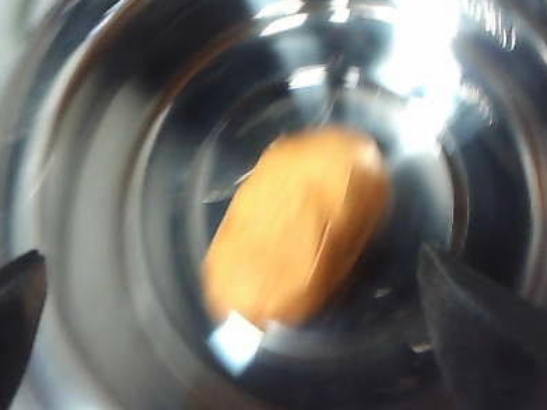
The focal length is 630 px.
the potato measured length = 0.086 m
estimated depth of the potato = 0.240 m
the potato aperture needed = 0.057 m
